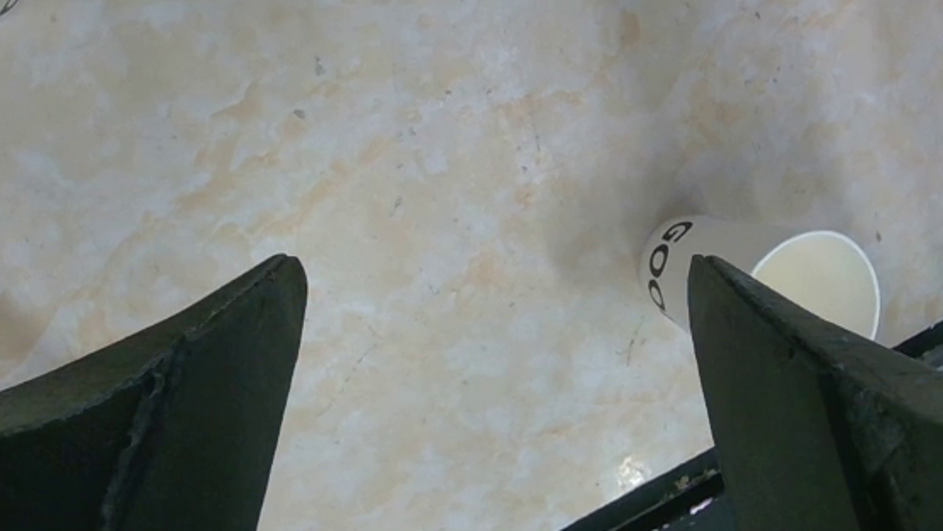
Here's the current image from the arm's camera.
**How much do the fingers need to go left or right to get in line with the cup @ (x=808, y=263)?**
Approximately 0.164 m to the right.

**Distance the end effector must still advance to draw even with the cup @ (x=808, y=263)?**
0.130 m ahead.

